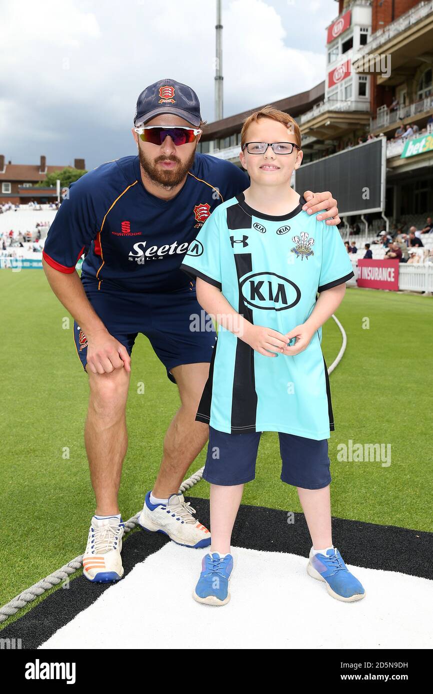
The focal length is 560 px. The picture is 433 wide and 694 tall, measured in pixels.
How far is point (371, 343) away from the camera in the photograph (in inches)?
353

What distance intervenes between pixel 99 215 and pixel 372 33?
4181 cm

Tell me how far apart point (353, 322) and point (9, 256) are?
1469 inches

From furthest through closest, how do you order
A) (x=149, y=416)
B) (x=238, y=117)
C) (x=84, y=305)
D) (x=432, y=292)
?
(x=238, y=117), (x=432, y=292), (x=149, y=416), (x=84, y=305)

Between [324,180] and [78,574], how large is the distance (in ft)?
127

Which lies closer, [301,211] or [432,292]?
[301,211]

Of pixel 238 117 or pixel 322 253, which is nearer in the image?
pixel 322 253

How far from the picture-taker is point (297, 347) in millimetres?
2250

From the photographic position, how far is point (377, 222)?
34750mm

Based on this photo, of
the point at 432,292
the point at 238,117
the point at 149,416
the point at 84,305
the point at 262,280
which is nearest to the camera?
the point at 262,280

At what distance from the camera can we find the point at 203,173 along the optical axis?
288cm

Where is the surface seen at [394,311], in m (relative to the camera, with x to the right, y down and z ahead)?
(4.31, -0.87, 13.48)

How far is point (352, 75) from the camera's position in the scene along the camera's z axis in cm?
3794

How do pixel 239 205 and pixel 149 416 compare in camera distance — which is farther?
pixel 149 416

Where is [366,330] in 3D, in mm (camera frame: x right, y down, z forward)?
(2778, -300, 10273)

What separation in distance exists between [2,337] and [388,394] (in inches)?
266

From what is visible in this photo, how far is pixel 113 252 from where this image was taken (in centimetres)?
290

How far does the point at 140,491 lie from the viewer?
3422mm

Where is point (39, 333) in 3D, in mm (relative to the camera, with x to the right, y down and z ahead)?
(-3241, -252, 10188)

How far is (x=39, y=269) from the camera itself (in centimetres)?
3909

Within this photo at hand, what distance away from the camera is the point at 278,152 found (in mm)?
2334

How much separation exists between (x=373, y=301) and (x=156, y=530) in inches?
568

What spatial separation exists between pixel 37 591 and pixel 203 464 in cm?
180
